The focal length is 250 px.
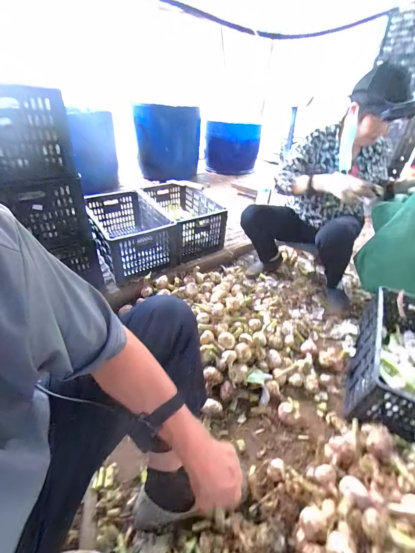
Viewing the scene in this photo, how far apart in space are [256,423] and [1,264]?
0.78 m

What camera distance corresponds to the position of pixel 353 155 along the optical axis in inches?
39.84

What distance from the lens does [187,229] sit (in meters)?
1.18

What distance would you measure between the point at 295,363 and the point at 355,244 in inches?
50.10

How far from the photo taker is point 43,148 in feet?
2.33

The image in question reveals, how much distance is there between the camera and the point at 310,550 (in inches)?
19.77

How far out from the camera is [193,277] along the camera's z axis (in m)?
1.20

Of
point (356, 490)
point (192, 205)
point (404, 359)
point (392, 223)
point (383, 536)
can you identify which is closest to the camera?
point (383, 536)

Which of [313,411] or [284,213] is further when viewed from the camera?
[284,213]

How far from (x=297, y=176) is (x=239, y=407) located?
2.950ft

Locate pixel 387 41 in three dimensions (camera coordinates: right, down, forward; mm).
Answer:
(1225, -1597, 1707)

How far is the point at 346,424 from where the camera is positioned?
732 millimetres

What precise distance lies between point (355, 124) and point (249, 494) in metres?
1.25

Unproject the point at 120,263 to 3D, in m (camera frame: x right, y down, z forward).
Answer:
(-0.364, -0.057, 1.056)

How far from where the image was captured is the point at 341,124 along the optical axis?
1.02 meters

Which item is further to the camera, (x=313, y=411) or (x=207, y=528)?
(x=313, y=411)

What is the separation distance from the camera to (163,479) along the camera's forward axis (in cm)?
53.5

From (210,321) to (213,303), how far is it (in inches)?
3.41

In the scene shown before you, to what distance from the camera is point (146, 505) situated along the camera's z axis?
0.55 metres

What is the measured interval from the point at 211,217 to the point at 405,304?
2.810 feet

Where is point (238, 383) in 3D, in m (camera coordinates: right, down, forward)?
(0.096, 0.336, 0.786)

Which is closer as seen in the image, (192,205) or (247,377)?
(247,377)

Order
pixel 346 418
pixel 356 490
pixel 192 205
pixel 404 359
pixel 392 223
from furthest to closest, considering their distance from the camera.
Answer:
pixel 192 205 > pixel 392 223 > pixel 404 359 > pixel 346 418 > pixel 356 490
